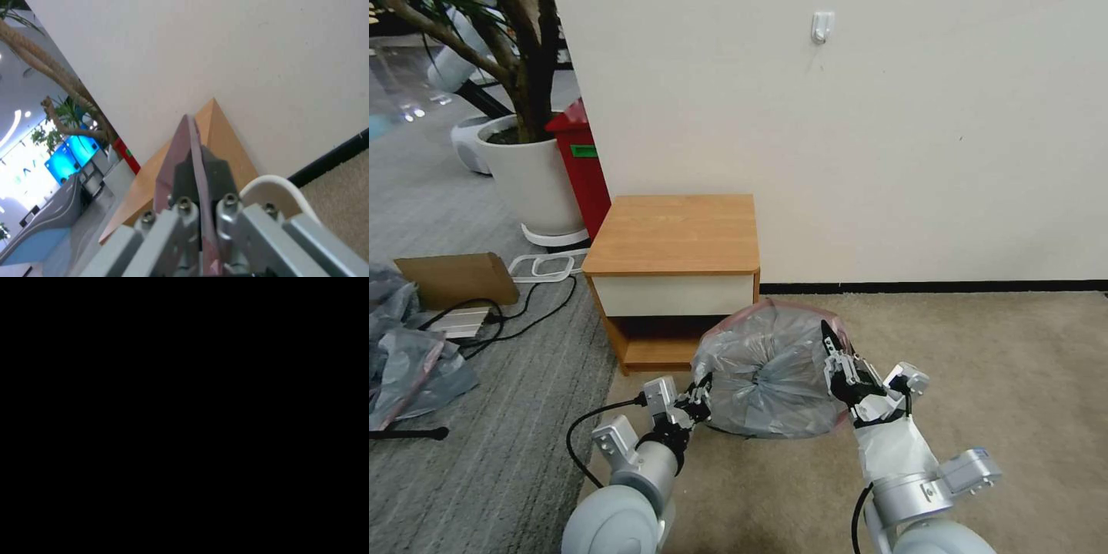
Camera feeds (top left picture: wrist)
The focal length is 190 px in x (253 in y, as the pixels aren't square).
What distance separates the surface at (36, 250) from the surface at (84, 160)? 2.128 m
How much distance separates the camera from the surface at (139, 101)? 0.768 m
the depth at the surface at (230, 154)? 0.525 m
